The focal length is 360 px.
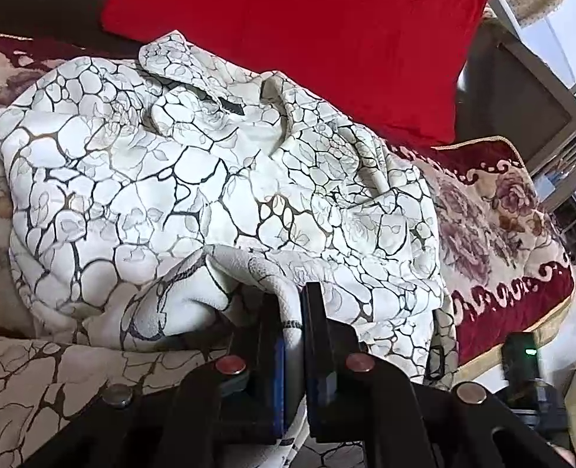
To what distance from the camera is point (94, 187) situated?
0.699 ft

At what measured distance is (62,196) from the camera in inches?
7.57

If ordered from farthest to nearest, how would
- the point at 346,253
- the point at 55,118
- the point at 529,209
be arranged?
the point at 529,209 → the point at 346,253 → the point at 55,118

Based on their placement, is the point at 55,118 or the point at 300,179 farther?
the point at 300,179

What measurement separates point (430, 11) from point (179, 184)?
72.8 centimetres

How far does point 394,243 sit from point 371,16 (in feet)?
1.57

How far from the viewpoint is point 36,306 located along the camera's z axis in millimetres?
173

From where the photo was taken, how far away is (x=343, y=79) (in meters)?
0.62

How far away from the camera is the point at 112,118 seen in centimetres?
25.0

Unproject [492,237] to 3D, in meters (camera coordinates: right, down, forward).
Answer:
(0.415, 0.015, 0.655)

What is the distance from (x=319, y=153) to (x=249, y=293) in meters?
0.31

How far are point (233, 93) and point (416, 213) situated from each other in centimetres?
26.5

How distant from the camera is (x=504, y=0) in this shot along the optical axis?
0.70m

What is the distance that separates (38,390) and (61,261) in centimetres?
9.2

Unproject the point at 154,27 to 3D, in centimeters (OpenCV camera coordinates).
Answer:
(-18.3, -27.6, 41.0)

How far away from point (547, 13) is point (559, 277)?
1253 mm

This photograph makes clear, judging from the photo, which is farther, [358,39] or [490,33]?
[490,33]

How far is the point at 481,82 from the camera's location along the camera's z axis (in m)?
0.95

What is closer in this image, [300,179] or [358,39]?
[300,179]

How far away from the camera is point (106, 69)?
265mm

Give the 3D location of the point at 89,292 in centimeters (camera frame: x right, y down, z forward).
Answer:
(-11.4, 3.6, 18.5)

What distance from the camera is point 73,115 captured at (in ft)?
0.73

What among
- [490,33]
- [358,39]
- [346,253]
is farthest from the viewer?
[490,33]
